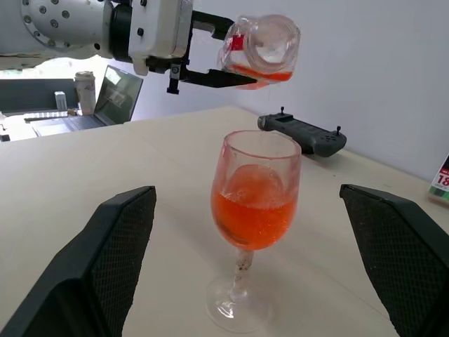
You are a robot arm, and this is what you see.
Q1. is the bottle near (x=260, y=49) over 3 cm wide
Reply YES or NO.
A1. YES.

Q2. Between the laptop near (x=119, y=88) and the bottle near (x=260, y=49), what's the distance? Measure in cm. Reply in plain English.
A2. ~95.4 cm

Q3. Is the bottle near (x=260, y=49) nearer the camera than the laptop near (x=119, y=88), or is it the reverse? Reply in plain English.
A3. The bottle is closest.

